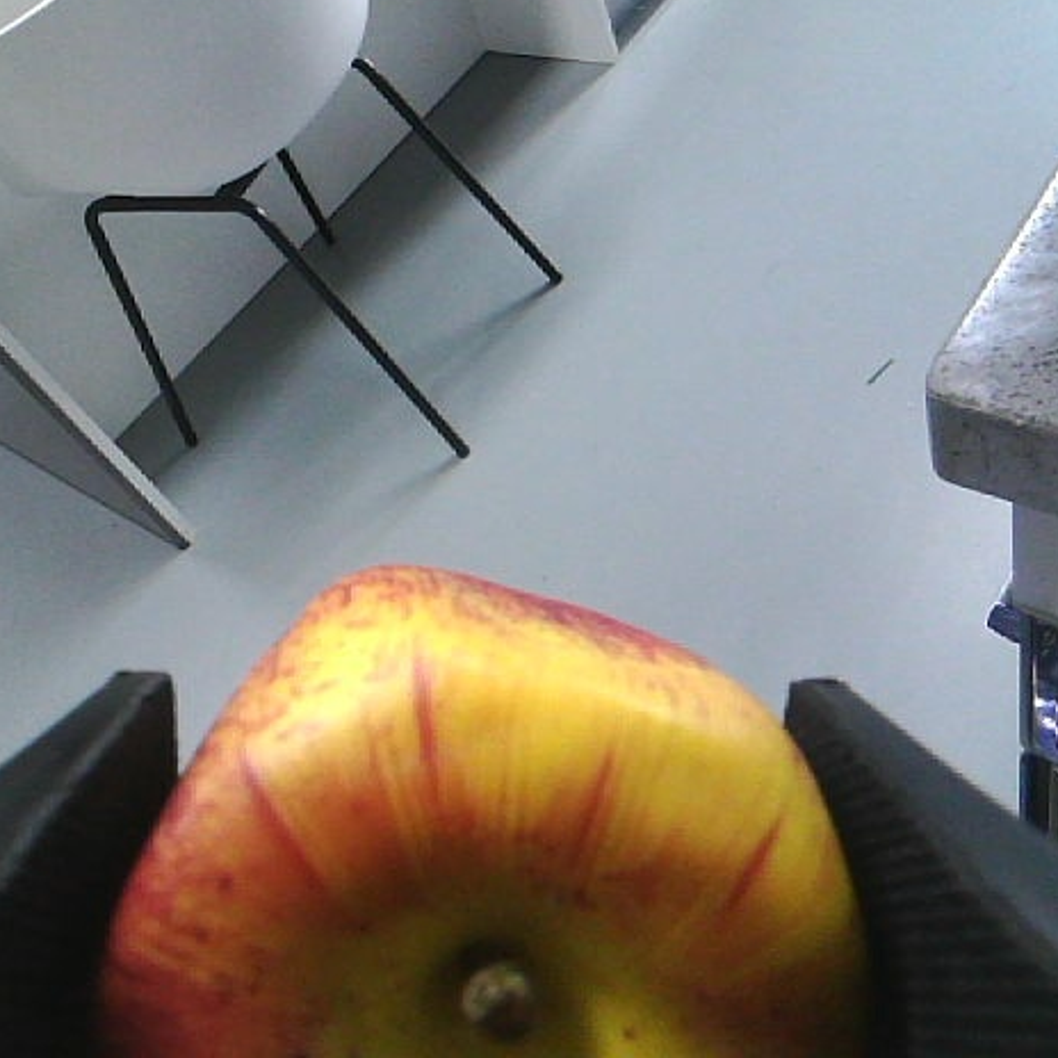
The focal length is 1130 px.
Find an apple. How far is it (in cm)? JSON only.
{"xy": [479, 819], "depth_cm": 8.7}
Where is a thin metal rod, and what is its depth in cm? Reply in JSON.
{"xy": [388, 94], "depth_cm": 158.9}
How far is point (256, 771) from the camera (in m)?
0.088
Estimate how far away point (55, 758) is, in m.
0.095
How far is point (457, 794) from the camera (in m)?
0.087
